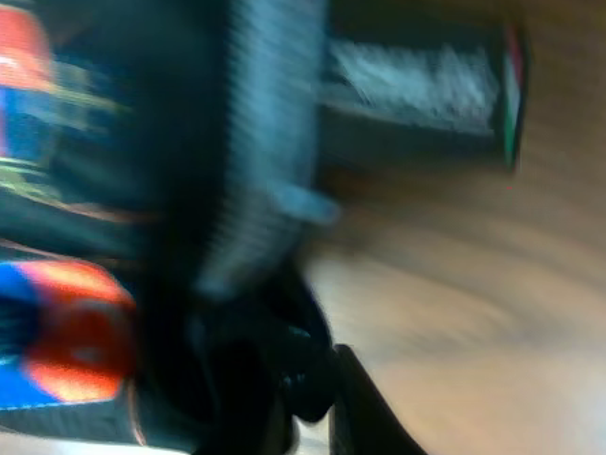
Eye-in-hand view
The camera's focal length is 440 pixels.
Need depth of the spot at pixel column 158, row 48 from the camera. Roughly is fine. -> ~10 cm.
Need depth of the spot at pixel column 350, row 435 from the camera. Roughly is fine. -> ~6 cm.
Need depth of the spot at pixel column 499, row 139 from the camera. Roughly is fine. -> ~11 cm.
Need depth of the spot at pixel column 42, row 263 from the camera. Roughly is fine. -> ~11 cm.
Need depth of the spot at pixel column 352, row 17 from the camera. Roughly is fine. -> ~10 cm.
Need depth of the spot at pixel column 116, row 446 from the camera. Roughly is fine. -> ~13 cm.
